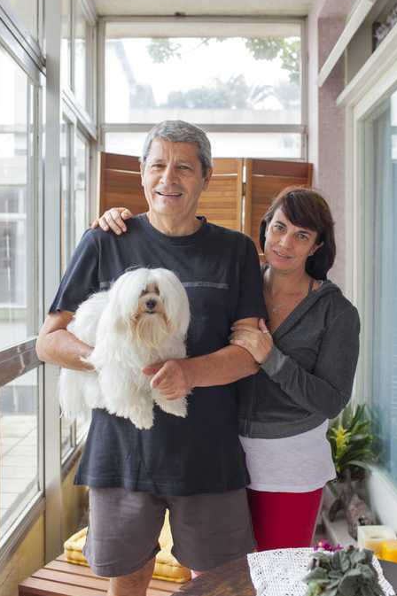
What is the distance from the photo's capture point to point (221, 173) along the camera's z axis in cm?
428

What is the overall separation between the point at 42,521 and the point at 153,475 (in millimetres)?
1876

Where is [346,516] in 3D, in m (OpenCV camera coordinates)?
(0.86, 1.27, 3.82)

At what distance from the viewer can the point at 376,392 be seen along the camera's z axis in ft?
12.9

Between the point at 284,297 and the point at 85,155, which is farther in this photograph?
the point at 85,155

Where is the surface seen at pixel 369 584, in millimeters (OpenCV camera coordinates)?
(283, 473, 1084)

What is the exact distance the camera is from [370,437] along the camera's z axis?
384cm

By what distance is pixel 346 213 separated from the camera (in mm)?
4448

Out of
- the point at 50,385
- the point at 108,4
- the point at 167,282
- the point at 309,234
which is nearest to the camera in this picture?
the point at 167,282

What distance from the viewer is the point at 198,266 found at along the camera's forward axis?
5.74 feet

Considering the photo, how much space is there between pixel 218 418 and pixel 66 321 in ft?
1.58

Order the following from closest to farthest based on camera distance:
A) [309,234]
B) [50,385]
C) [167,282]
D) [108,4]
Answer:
[167,282] < [309,234] < [50,385] < [108,4]

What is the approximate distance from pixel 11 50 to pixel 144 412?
77.3 inches

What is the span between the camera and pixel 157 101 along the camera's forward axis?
5.02 m

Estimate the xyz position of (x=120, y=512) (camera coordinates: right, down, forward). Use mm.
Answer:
(-207, 566, 1742)

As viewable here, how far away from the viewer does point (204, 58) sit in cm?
503

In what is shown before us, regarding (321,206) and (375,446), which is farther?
(375,446)

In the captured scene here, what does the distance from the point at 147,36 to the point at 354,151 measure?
1.90 m

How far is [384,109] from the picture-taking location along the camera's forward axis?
146 inches

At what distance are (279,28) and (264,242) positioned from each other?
3514 mm

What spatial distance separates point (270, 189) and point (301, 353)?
2596 mm

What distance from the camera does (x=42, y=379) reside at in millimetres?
3449

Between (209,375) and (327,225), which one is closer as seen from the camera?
(209,375)
